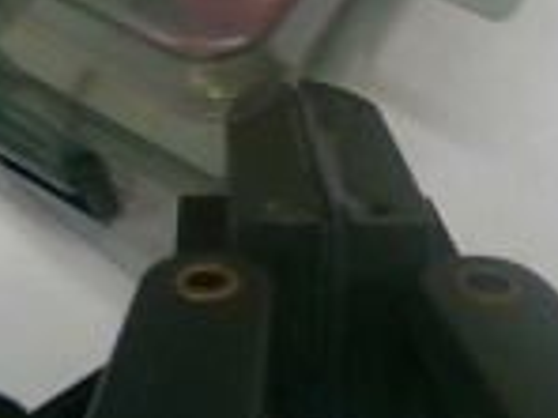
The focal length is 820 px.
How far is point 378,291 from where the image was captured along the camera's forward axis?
80 mm

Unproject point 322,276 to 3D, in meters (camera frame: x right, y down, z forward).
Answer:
(0.004, 0.006, 0.080)

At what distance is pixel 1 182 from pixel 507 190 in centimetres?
9.5

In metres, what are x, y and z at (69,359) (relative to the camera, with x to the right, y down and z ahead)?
(-0.038, 0.027, 0.149)

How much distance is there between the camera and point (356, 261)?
80mm

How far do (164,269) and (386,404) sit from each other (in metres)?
0.03

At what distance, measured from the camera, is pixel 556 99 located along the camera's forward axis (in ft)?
0.51

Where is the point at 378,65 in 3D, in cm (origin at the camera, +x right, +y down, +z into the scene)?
(1.9, -2.8, 15.8)

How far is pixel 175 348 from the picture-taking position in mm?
65

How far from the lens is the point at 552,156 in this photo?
0.497 feet

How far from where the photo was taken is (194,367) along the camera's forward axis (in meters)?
0.06

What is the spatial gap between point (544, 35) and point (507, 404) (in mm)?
113

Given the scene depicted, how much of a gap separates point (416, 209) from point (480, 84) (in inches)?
3.18

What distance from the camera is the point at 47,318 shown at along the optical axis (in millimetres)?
151

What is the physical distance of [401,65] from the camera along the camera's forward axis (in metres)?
0.16

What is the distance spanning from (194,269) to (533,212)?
0.09m

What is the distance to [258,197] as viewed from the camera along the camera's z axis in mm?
83

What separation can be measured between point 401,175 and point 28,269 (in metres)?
0.09
